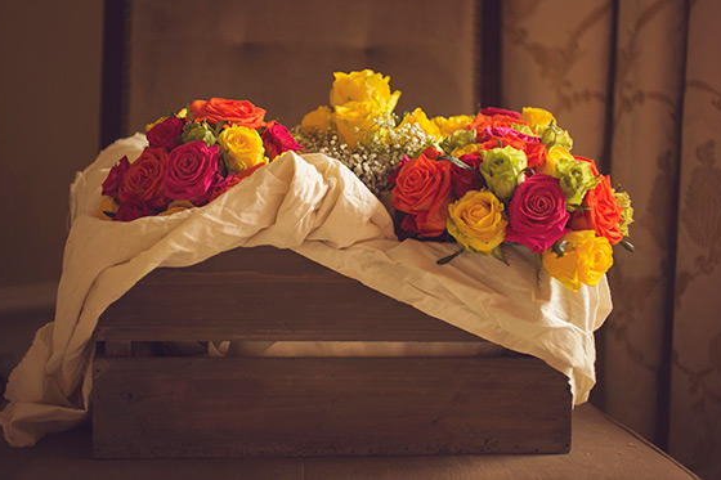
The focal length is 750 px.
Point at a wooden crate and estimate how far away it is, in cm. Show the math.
Location: (305, 386)
Edges: (97, 351), (568, 402)
Span in the image = √((568 - 97)² + (402 - 351)²) = 474 px
Actual span ≈ 39.0 cm
Depth = focal length × actual span / span in the image = 750 × 39.0 / 474 = 61.7 cm
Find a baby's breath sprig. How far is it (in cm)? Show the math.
Location: (371, 149)
Edges: (305, 152), (433, 142)
Span in the image = √((433 - 305)² + (152 - 142)²) = 128 px
Actual span ≈ 12.0 cm
Depth = focal length × actual span / span in the image = 750 × 12.0 / 128 = 70.3 cm
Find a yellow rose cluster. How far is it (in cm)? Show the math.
Location: (374, 112)
Edges: (305, 115), (468, 126)
Span in the image = √((468 - 305)² + (126 - 115)²) = 163 px
Actual span ≈ 15.8 cm
Depth = focal length × actual span / span in the image = 750 × 15.8 / 163 = 72.7 cm
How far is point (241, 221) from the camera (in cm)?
58.7
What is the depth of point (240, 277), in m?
0.607
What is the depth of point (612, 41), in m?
0.942
